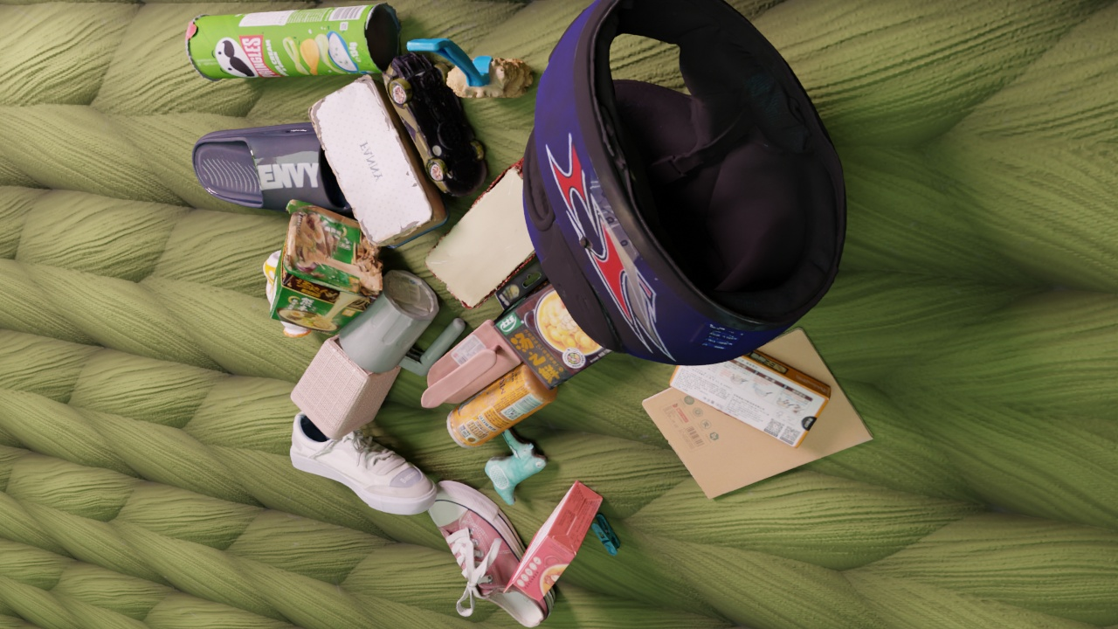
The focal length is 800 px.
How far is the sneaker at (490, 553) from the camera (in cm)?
108.0
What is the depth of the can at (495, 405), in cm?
97.6
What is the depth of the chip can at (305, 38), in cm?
86.1
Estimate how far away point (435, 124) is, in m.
0.821
